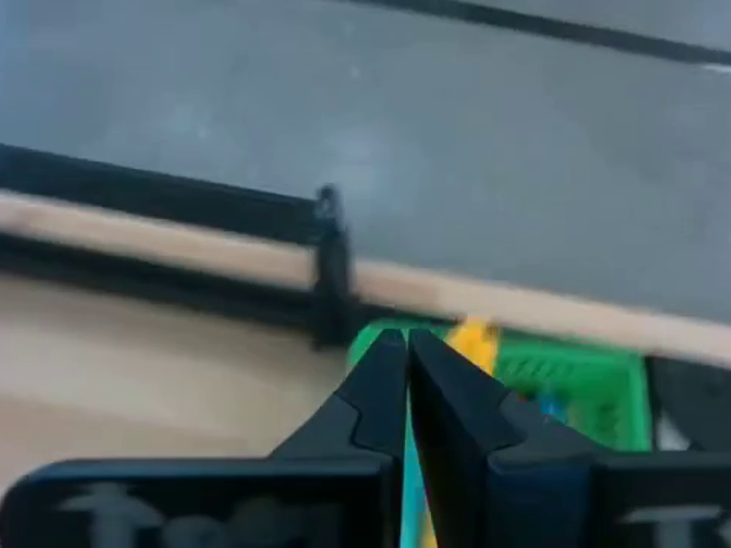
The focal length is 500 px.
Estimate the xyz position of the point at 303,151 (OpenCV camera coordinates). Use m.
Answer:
(-0.151, -0.300, 1.215)

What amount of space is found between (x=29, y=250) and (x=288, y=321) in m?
0.129

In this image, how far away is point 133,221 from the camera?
0.260 meters

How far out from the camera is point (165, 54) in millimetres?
1292

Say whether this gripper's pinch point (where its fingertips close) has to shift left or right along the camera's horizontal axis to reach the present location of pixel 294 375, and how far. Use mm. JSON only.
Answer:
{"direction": "left", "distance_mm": 45}

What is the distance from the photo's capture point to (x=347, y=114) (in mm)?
1251

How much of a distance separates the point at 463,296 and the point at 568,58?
1310mm

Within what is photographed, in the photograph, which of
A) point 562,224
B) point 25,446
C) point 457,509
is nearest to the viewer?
point 457,509

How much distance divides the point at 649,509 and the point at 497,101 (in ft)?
4.456

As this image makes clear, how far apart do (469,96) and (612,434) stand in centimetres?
121.0

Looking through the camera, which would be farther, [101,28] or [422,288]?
[101,28]

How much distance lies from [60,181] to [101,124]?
0.724m

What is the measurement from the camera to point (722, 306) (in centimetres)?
111.5

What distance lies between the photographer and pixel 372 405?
7.0 cm

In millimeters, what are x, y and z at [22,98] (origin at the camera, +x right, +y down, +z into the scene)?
(-862, -442, 1233)

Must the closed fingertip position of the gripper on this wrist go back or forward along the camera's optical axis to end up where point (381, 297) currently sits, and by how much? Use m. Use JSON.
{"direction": "forward", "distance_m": 0.147}

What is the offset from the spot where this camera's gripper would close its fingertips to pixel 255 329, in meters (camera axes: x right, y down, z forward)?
(-0.066, 0.010, 0.138)

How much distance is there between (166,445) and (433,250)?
952 millimetres

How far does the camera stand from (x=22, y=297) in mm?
246

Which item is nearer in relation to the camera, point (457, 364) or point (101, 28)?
point (457, 364)

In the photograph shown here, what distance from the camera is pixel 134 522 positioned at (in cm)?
3.6

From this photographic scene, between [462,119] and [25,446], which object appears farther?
[462,119]

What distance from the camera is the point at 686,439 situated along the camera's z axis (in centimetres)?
22.1

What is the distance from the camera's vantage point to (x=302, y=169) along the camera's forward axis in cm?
119.8

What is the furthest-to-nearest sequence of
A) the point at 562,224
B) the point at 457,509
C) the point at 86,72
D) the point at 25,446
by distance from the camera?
1. the point at 86,72
2. the point at 562,224
3. the point at 25,446
4. the point at 457,509

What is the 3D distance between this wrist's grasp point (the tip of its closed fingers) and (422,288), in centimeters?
15.1

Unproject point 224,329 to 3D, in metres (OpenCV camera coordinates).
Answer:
(-0.070, 0.027, 0.247)
